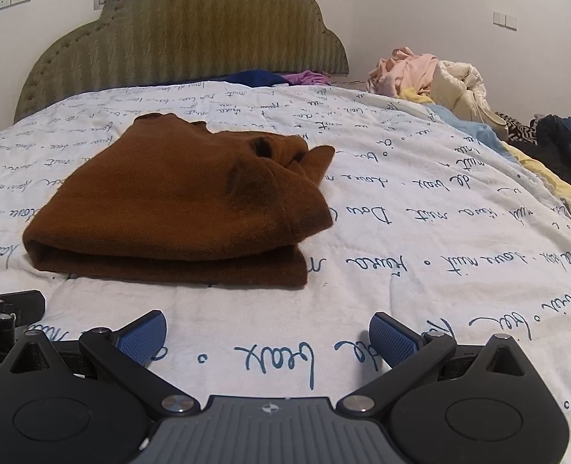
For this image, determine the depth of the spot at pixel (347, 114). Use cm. It's 58.3 cm away.
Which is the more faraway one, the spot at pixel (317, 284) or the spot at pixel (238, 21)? Farther: the spot at pixel (238, 21)
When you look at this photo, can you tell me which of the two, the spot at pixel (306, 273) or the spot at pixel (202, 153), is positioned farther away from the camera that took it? The spot at pixel (202, 153) is more distant.
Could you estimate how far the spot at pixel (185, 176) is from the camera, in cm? Roughly 22.5 cm.
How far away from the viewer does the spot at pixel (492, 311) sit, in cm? Roughly 16.0 cm from the viewpoint.
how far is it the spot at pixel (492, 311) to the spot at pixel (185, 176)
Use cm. Approximately 23.9 cm.
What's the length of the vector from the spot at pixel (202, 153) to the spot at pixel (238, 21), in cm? approx 144.5 cm
